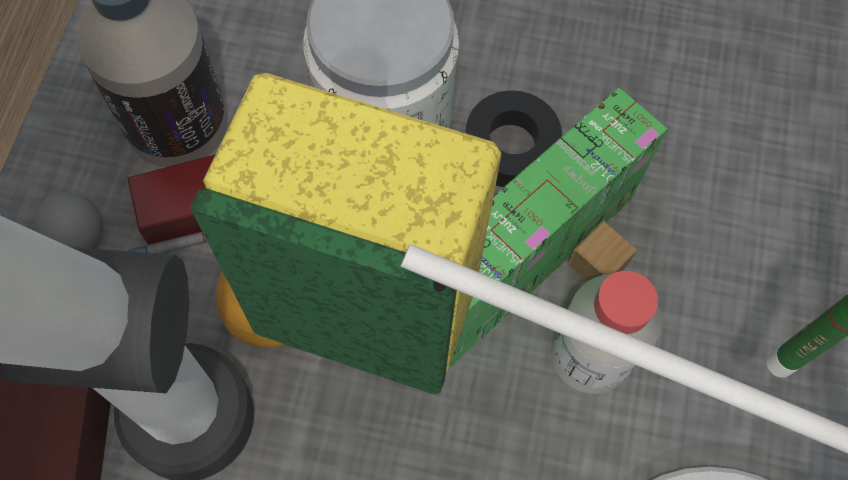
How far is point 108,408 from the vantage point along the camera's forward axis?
21.91 inches

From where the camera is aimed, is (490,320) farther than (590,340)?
Yes

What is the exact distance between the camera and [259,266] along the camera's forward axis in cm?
23.6

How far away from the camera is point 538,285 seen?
593 millimetres

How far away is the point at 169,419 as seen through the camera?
0.468 meters

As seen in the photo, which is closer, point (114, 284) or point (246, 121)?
point (246, 121)

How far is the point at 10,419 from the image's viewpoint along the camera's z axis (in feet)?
1.681

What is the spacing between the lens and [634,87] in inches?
25.65

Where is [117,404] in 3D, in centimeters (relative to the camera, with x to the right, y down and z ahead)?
(-14.0, 7.5, 43.6)

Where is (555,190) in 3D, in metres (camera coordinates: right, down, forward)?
(0.071, -0.027, 0.514)

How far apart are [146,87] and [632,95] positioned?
1.046 feet

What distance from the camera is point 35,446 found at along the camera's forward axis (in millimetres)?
507

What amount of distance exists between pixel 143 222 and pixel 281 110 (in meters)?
0.378

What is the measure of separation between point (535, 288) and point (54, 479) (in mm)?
294

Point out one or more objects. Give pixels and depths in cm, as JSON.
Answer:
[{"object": "cube", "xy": [601, 253], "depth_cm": 57.4}]

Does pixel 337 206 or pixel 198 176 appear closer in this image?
pixel 337 206

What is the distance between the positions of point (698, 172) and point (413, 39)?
0.228 metres

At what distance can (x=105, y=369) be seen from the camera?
1.185ft
